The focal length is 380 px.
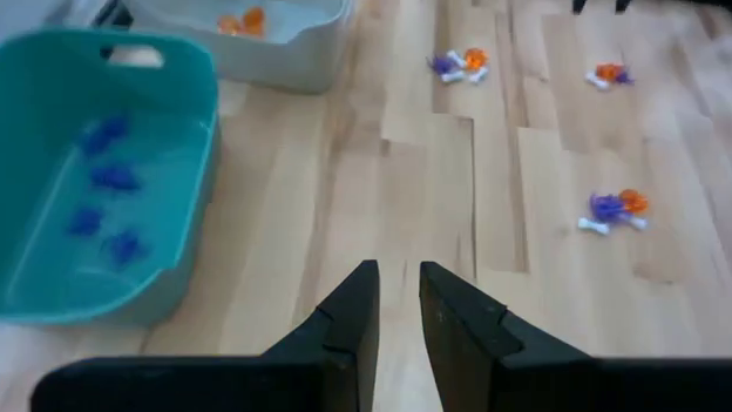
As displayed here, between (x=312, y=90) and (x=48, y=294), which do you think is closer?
(x=48, y=294)

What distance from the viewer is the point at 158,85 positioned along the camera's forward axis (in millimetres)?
303

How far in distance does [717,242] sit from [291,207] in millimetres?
370

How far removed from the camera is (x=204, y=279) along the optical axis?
271mm

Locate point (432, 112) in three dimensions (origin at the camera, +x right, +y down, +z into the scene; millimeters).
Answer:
(65, -92, 372)

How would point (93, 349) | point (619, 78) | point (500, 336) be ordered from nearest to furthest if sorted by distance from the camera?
point (500, 336) → point (93, 349) → point (619, 78)

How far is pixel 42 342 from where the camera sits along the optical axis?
24.1cm

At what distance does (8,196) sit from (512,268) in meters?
0.37

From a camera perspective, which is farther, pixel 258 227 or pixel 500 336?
pixel 258 227

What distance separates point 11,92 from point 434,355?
1.088 ft

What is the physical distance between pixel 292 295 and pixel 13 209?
0.20 m

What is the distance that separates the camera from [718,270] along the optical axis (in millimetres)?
316

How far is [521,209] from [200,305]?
0.874ft

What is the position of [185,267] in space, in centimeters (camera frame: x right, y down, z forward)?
(-11.8, 4.0, 24.7)

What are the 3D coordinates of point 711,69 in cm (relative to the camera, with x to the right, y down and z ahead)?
(41.0, -16.1, 44.9)

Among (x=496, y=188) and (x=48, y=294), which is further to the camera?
(x=496, y=188)

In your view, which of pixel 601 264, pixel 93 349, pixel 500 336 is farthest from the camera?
pixel 601 264

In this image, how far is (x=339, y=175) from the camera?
0.33 m

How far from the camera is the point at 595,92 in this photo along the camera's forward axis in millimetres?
411

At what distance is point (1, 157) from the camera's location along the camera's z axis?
0.26 m

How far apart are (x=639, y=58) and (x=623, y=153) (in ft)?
0.53

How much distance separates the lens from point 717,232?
0.33 meters

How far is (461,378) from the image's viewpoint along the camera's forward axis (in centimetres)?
7.2
